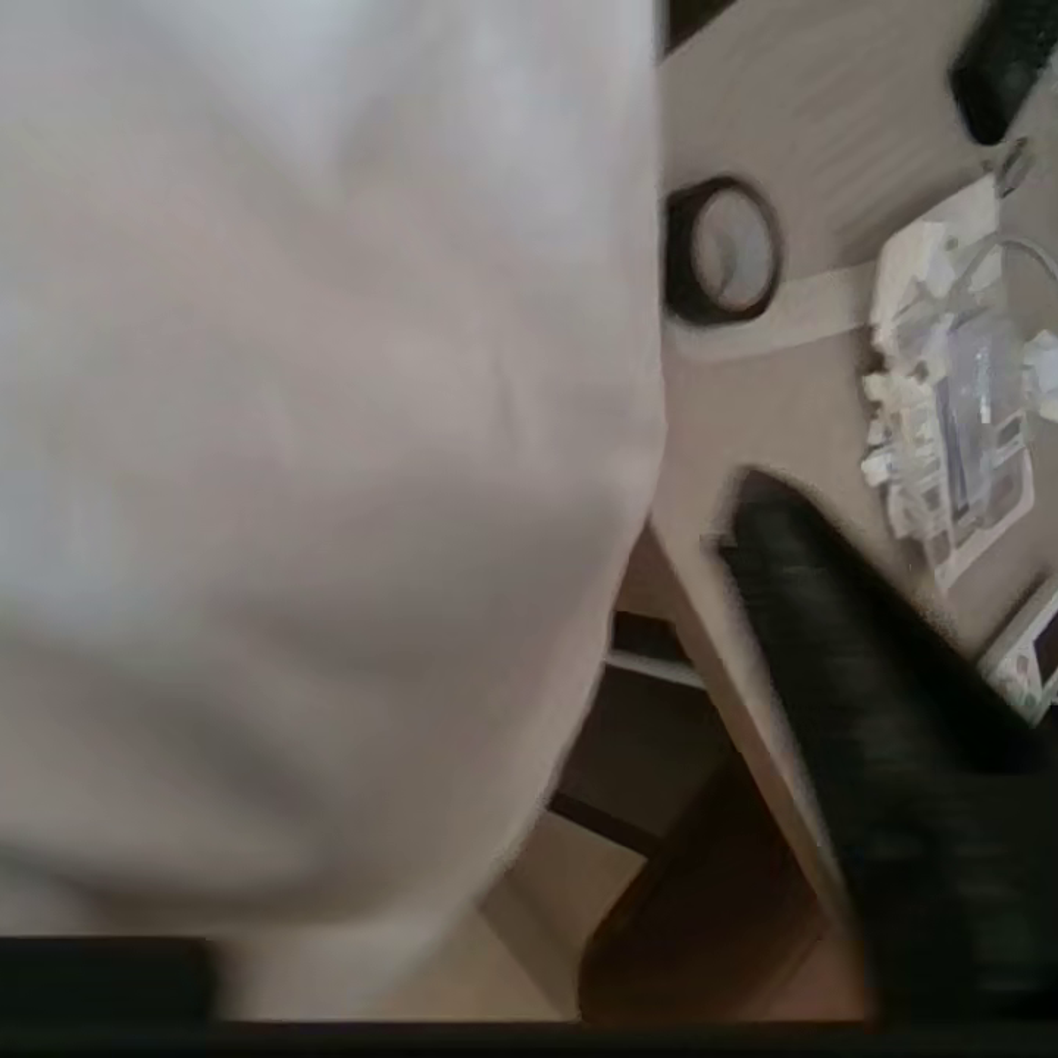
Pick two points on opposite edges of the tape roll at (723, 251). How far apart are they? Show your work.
True span: about 5.7 cm
Endpoints: (723, 175), (723, 325)
Span in the image = 325 - 175 = 150 px
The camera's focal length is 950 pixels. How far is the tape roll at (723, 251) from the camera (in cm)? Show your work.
Depth = focal length * true span / span in the image = 950 * 5.7 / 150 = 36.1 cm
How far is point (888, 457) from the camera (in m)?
0.44
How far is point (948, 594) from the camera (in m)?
0.49
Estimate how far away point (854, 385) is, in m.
0.43
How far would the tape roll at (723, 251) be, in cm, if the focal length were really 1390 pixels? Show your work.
Depth = focal length * true span / span in the image = 1390 * 5.7 / 150 = 52.8 cm
